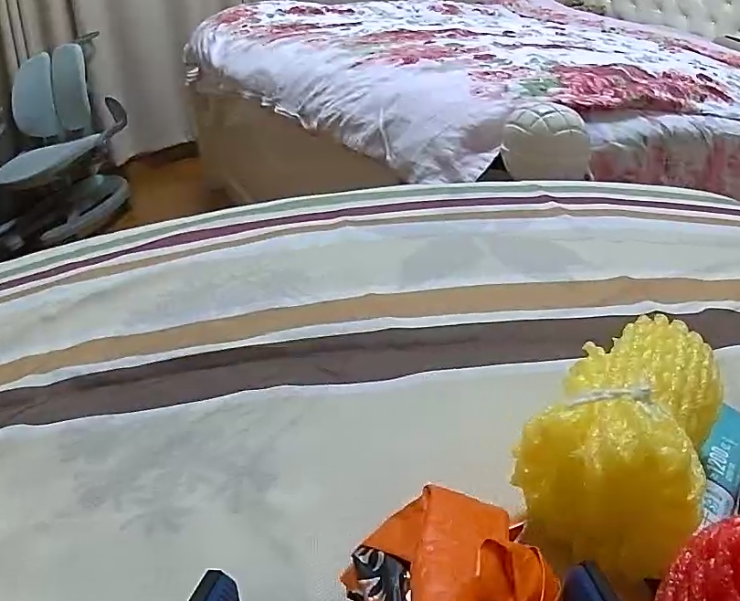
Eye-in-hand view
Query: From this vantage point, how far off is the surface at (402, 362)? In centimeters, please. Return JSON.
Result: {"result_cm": 21.4}
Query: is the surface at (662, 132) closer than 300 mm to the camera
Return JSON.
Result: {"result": false}
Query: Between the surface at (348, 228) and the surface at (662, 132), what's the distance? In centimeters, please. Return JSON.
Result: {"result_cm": 54.0}
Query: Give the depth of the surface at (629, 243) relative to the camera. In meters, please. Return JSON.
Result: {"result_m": 0.293}
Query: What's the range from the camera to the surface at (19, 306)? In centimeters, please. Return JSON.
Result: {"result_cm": 29.6}
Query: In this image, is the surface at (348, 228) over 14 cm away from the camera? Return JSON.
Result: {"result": true}
